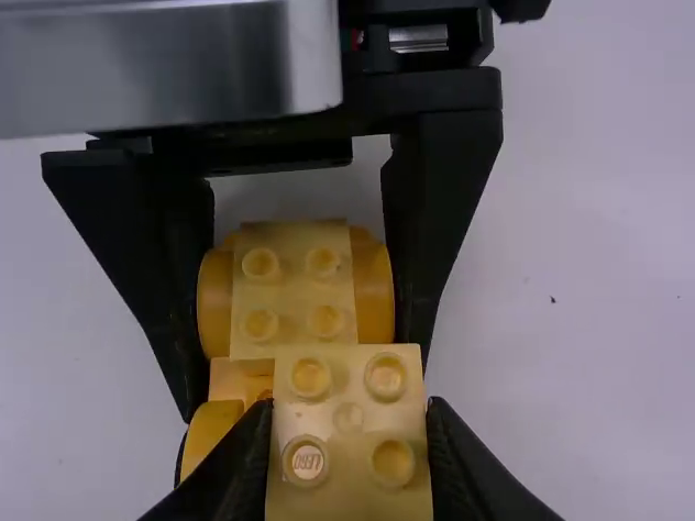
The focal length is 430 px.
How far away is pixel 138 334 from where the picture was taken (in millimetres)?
145

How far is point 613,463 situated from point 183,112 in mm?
150

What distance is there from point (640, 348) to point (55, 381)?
0.196 meters

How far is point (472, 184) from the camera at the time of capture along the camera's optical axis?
0.324ft

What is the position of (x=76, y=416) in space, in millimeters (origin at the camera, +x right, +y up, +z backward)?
(-84, -48, -132)

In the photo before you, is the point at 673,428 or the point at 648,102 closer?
the point at 673,428

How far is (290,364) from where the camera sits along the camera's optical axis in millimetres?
94

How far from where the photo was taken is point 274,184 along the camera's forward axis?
177 mm

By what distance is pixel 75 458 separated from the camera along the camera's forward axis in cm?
12.7

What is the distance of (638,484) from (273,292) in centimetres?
12.3

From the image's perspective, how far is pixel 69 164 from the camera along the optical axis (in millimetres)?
90

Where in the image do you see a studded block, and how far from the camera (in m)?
[294,287], 0.113 m

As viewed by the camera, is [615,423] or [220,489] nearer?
[220,489]

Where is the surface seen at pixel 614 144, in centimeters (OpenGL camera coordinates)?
(11.9, 5.2, -19.2)

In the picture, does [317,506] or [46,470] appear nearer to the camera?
[317,506]

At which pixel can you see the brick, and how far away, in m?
(348, 421), 0.088 m

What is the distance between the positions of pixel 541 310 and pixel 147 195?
13.1 cm

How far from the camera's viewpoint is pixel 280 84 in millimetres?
61

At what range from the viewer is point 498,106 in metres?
0.093
